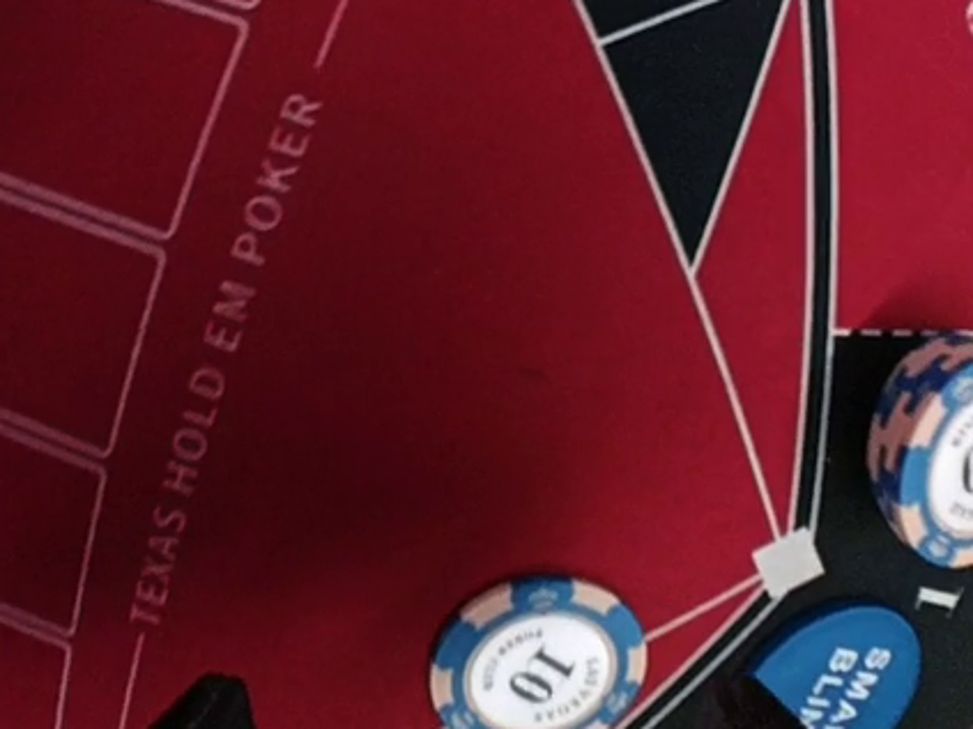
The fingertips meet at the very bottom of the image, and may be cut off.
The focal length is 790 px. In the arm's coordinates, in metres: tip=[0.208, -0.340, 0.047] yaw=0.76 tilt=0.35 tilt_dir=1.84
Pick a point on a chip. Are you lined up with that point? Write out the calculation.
Chip: at (539, 663)
Where the gripper would land: (442, 595)
Offset right in the image ≈ 0.016 m
Offset up in the image ≈ -0.014 m
Image right, in the arm's axes = (cos(yaw), sin(yaw)) = (cos(0.76), sin(0.76)) = (0.725, 0.689)
Image up, in the arm's axes = (-sin(yaw), cos(yaw)) = (-0.689, 0.725)
Move = offset right * image right + offset up * image up = 0.016 * (0.725, 0.689) + (-0.014) * (-0.689, 0.725) = (0.021, 0.001) m
New position = tip + move = (0.208, -0.340) + (0.021, 0.001) = (0.229, -0.339) m
Distance to move = sqrt(0.021^2 + 0.001^2) = 0.021 m
Lined up (within 0.02 m)? 0.021 >= 0.02, so no
